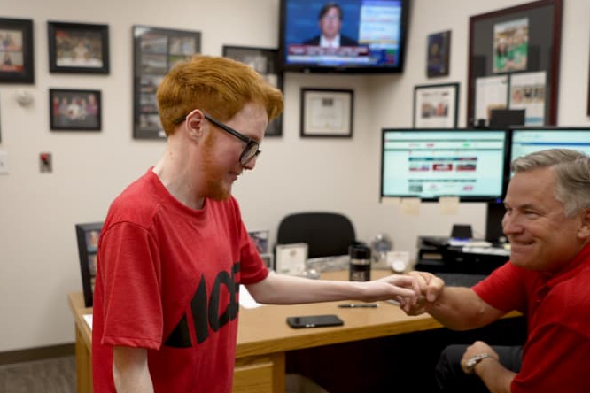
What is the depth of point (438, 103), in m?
3.71
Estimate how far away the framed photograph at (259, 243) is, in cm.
312.9
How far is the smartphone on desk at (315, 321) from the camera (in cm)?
193.0
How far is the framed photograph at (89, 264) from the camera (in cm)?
218.4
